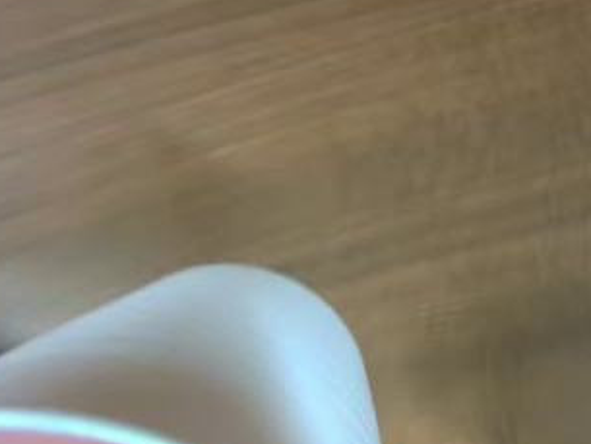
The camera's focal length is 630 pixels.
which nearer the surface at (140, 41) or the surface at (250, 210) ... The surface at (250, 210)
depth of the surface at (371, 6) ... 27.2 cm
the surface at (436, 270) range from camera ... 22.7 cm
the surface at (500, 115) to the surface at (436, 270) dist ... 6.8 cm
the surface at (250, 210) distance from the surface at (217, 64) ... 6.9 cm
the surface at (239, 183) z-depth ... 26.0 cm
